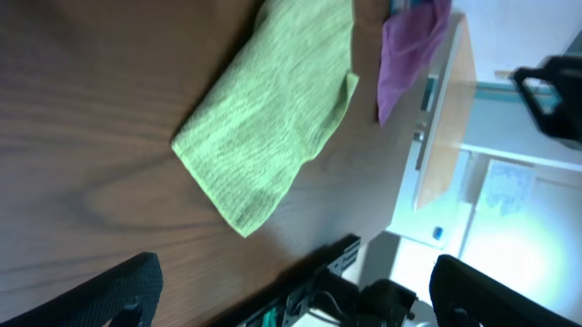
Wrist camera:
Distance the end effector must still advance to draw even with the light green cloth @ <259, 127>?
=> 8.6 inches
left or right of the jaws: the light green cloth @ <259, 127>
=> left
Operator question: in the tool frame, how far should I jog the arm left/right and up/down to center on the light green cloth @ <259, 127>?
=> 1.3 inches to the left / 1.1 inches down
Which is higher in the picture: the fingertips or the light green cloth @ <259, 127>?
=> the light green cloth @ <259, 127>
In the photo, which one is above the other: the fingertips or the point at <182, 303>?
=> the fingertips
